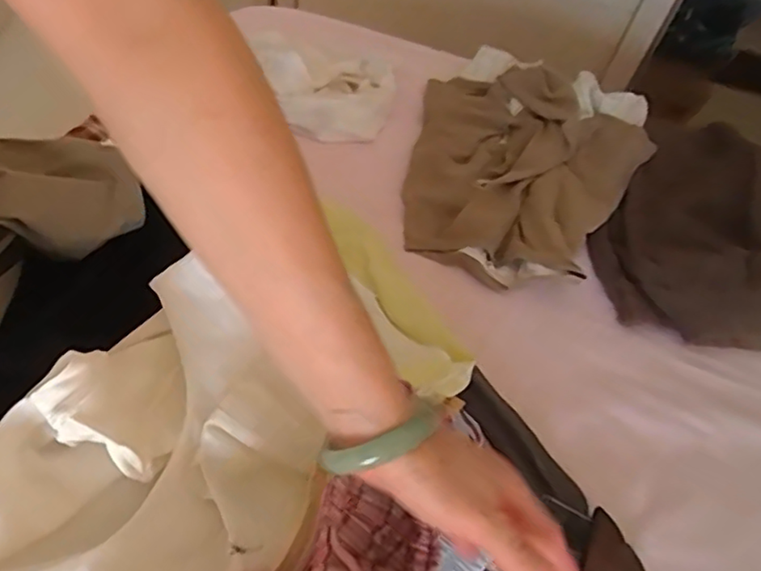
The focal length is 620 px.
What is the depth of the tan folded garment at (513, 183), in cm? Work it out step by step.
Edge pixels: (424, 91), (654, 151)
Real size ≈ 28.0 cm
Size in pixels = √((654 − 424)² + (151 − 91)²) = 238 px
Distance from the camera = focal length × real size ÷ size in pixels = 620 × 28.0 ÷ 238 = 72.9 cm
